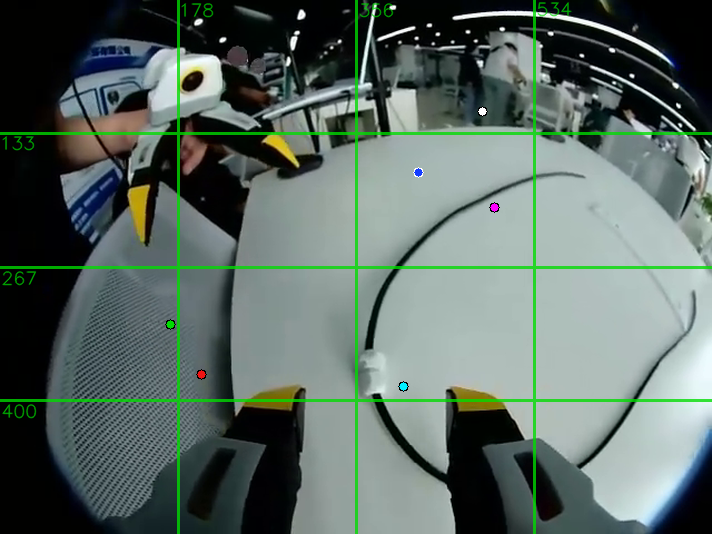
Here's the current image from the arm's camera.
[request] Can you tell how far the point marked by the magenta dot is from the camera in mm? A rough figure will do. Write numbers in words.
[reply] Two hundred eighty-five millimetres
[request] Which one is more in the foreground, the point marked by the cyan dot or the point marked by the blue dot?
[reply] The point marked by the cyan dot
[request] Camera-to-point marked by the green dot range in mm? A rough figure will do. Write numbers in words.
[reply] One hundred eighty millimetres
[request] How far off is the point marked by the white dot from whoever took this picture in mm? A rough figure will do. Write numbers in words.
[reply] Two thousand five hundred eighty-six millimetres
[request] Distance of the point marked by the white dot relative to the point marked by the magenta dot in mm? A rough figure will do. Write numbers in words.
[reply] Three thousand six hundred seventy millimetres
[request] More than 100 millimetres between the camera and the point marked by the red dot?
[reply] Yes
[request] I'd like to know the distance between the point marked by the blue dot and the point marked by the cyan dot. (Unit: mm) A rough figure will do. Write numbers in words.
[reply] Three hundred forty-one millimetres
